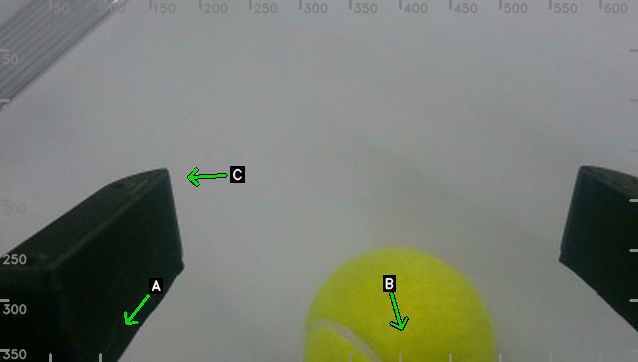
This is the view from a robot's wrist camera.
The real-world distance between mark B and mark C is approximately 16.8 cm.
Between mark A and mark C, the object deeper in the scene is mark C.
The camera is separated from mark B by 11.0 cm.
